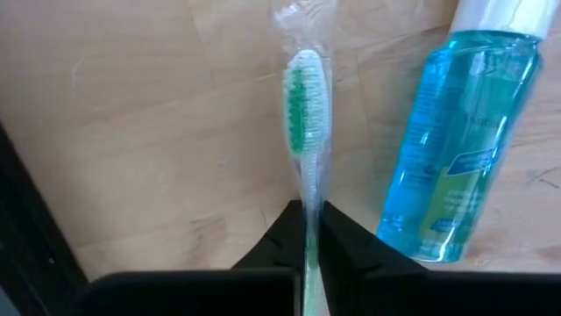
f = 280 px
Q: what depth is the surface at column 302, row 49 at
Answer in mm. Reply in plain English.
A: In camera coordinates, the surface at column 302, row 49 has a depth of 91 mm.
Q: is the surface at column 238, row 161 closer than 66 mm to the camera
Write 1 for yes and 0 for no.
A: 0
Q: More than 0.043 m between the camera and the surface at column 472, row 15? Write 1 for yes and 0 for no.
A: 1
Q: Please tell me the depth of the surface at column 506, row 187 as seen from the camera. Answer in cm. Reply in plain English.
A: From the lens, the surface at column 506, row 187 is about 10.4 cm away.
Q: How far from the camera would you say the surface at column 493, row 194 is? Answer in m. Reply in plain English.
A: The surface at column 493, row 194 lies at roughly 0.105 m from the camera.
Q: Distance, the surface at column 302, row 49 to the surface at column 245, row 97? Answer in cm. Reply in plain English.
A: Straight-line distance, the surface at column 302, row 49 to the surface at column 245, row 97: 2.5 cm.
